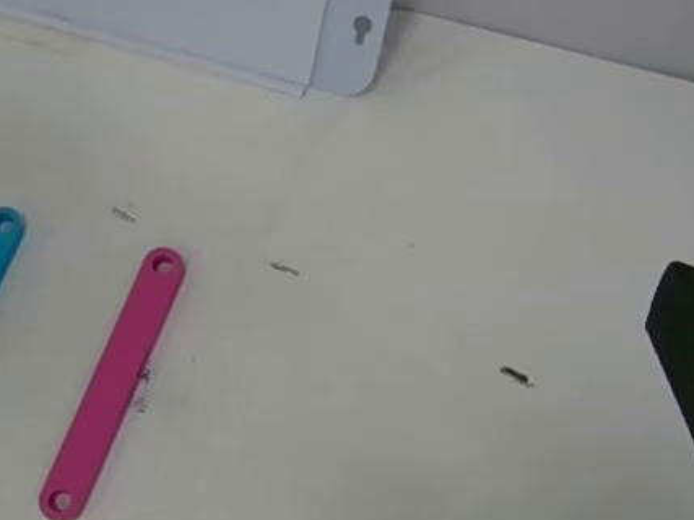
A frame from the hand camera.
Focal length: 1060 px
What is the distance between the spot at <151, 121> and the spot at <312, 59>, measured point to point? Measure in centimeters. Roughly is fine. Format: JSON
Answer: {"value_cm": 8}
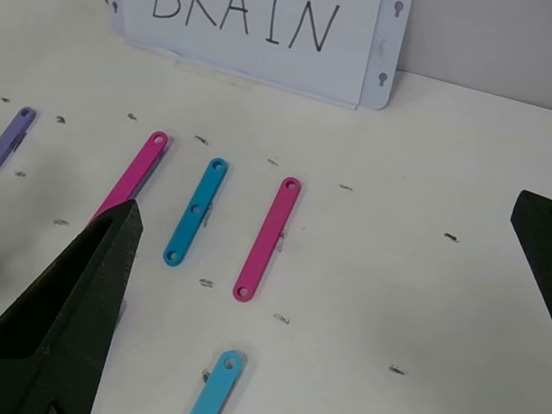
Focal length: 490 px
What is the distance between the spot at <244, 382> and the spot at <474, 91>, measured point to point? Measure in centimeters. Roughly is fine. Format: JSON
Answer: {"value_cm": 36}
